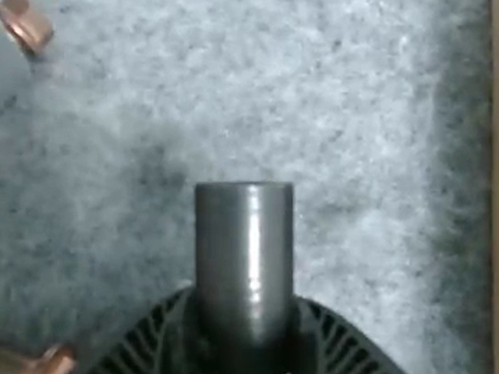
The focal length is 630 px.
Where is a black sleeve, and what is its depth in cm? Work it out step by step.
Position in the image: (243, 257)
Edges: (195, 281), (293, 281)
Size in the image = 293 - 195 = 98 px
Real size ~ 1.8 cm
Depth = focal length * real size / size in the image = 630 * 1.8 / 98 = 11.6 cm
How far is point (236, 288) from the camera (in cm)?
11.4
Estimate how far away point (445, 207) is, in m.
0.171
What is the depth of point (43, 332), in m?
0.145
